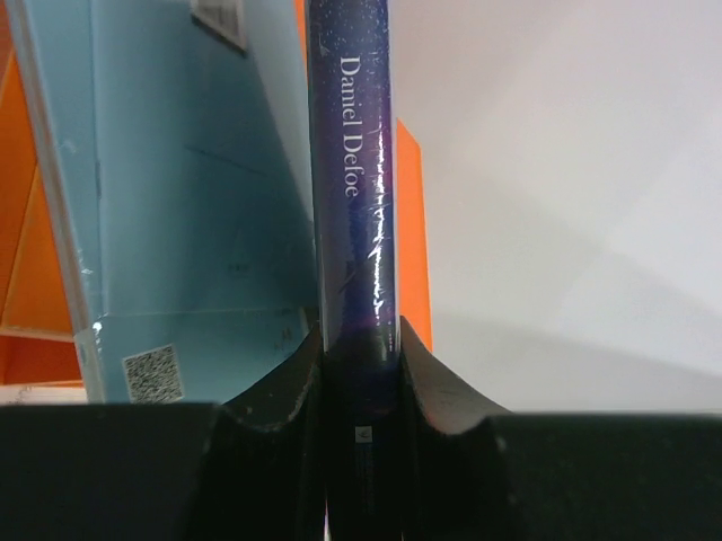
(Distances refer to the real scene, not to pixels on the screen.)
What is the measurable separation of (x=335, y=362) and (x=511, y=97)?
1.436 feet

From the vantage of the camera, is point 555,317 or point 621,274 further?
point 555,317

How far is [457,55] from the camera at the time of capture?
0.435m

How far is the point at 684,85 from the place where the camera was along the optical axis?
0.419m

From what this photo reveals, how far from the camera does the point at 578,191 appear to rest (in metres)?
0.533

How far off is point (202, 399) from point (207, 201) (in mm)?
78

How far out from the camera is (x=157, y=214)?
15.5cm

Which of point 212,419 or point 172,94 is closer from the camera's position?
point 212,419

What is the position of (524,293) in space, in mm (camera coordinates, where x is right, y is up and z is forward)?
(247, -34, 697)

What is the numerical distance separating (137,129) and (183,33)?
54mm

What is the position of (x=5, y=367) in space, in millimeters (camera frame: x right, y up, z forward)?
(-328, -87, 395)

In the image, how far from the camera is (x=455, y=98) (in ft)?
1.541

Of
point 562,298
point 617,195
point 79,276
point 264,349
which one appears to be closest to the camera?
point 79,276

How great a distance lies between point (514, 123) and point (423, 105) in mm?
102

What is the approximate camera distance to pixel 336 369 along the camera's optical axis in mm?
99

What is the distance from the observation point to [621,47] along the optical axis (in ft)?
1.325

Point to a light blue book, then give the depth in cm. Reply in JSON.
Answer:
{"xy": [192, 214], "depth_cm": 17.1}

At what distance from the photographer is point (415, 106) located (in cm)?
48.4
